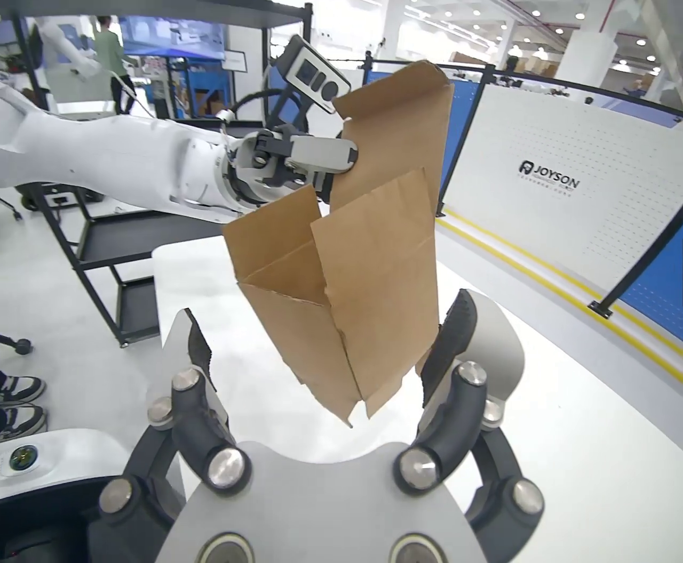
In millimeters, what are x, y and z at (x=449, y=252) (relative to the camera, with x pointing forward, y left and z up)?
(1867, -858, 210)

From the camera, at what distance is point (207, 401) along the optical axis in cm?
7.8

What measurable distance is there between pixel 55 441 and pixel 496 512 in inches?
29.50

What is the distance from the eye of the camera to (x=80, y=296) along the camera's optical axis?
1186 millimetres

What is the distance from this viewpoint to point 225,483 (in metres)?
0.054

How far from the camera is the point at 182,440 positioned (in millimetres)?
67

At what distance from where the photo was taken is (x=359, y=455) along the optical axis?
298 mm

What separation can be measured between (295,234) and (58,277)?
1740 millimetres

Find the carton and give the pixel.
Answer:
(362, 277)

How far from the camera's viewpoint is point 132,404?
0.871 m

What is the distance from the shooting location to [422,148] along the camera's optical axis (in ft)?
0.454

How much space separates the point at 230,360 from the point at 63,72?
243.6 centimetres

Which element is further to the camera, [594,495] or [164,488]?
[594,495]

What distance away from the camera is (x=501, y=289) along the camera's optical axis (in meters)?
1.608

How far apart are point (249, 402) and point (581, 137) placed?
2110 millimetres

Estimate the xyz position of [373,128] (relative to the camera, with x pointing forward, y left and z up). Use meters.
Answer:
(0.161, -0.027, 0.098)

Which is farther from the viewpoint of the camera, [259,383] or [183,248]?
[183,248]

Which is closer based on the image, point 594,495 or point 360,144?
point 360,144
